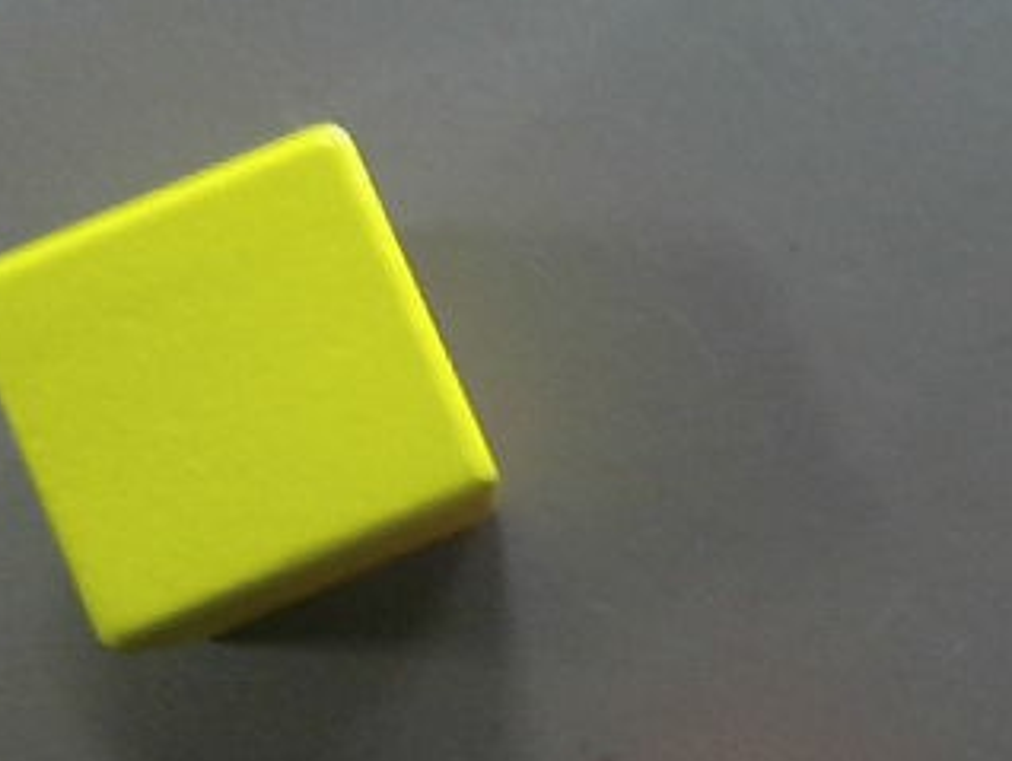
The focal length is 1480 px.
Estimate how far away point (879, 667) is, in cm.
22.1
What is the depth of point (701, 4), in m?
0.231
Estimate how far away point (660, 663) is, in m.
0.220
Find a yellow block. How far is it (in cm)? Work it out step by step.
Position in the image: (217, 361)
Edge pixels: (33, 476), (424, 312)
Apparent size = sqrt((424 - 33)**2 + (476 - 312)**2) = 424 px
Real size ~ 4.9 cm
Depth = focal length * real size / apparent size = 1480 * 4.9 / 424 = 17.1 cm
